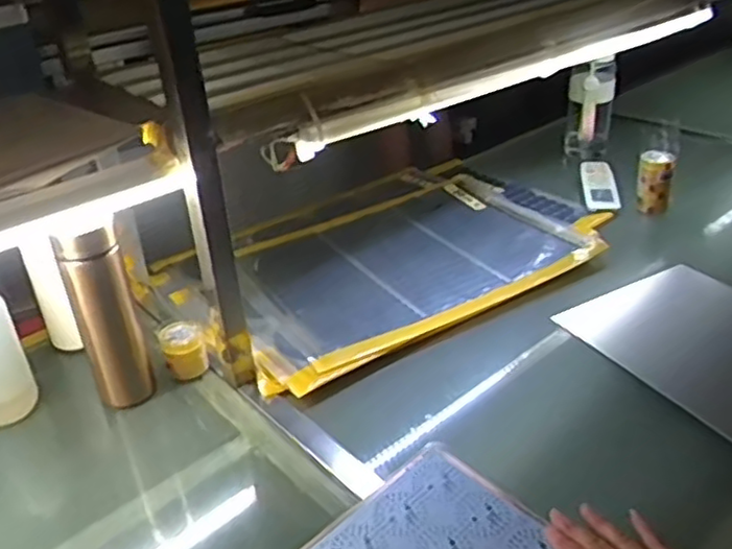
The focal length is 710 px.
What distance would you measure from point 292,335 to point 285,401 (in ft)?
0.390

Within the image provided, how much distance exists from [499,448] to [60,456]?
0.607 meters

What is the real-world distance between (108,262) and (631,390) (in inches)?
24.48

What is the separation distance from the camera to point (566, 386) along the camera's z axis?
913 millimetres

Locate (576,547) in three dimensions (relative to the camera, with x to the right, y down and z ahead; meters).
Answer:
(0.180, 0.233, 0.605)

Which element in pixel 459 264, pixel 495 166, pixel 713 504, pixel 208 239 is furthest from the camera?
pixel 495 166

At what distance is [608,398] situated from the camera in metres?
0.883

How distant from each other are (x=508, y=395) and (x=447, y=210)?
14.17 inches

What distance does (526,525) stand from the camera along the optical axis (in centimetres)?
64.4

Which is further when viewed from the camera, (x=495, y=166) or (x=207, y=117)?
(x=495, y=166)

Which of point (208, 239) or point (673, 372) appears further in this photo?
point (673, 372)

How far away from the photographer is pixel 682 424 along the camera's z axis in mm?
856

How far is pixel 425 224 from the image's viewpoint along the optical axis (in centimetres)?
116.5

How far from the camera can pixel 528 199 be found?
1241 millimetres

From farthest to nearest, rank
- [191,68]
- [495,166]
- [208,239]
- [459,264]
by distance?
[495,166], [459,264], [208,239], [191,68]

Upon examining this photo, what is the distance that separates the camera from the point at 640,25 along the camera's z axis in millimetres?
1041

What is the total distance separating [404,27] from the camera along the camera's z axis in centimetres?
117.7

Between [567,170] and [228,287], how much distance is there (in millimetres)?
797

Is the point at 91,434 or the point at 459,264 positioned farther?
the point at 459,264

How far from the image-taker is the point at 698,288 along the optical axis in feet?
3.047

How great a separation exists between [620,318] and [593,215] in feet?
0.829

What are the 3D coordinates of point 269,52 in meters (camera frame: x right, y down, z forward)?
(-0.139, -0.322, 1.028)

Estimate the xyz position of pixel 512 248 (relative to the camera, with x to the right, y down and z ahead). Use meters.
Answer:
(0.222, -0.039, 1.076)
